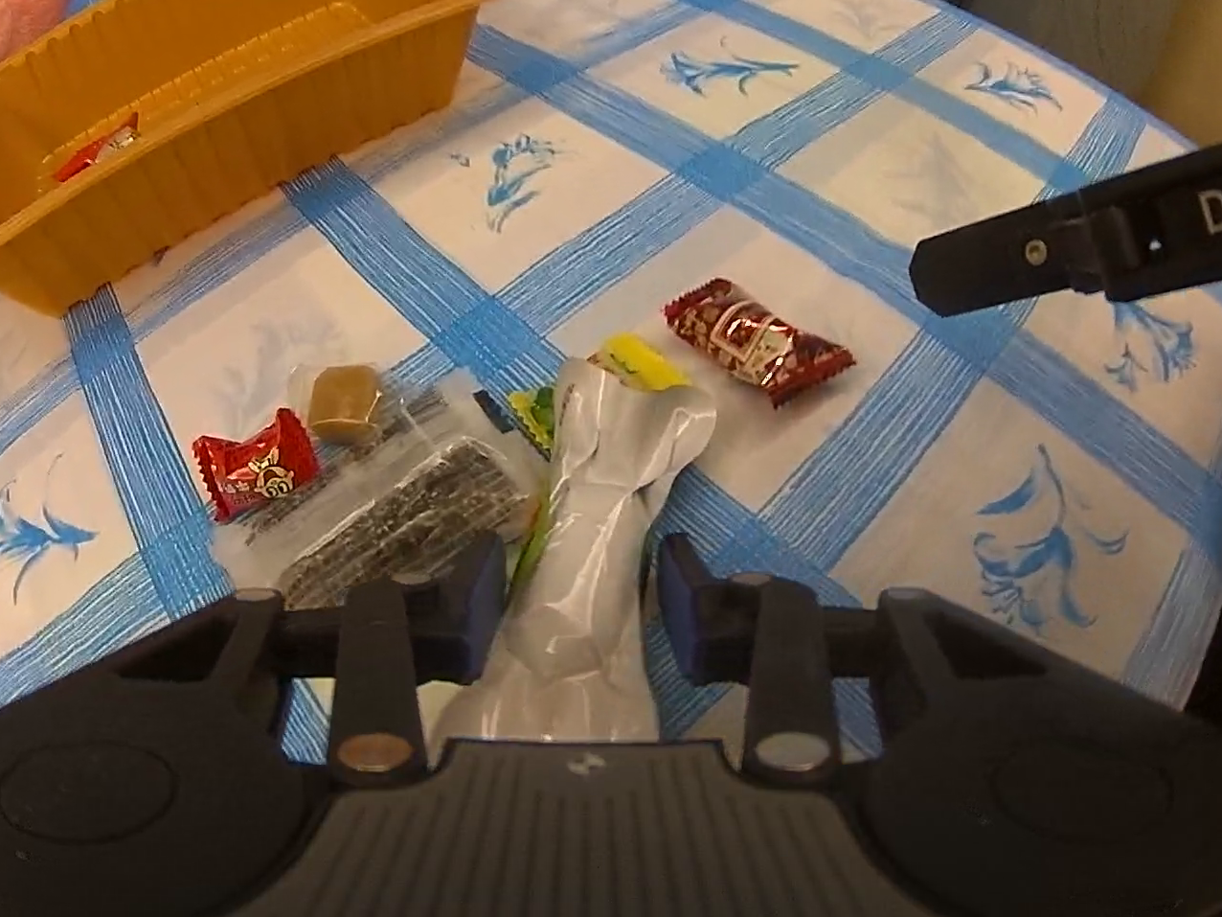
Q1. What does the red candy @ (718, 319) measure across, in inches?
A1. About 0.9 inches

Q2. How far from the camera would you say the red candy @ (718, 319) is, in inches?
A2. About 8.3 inches

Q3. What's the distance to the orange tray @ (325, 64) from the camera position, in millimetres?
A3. About 242 millimetres

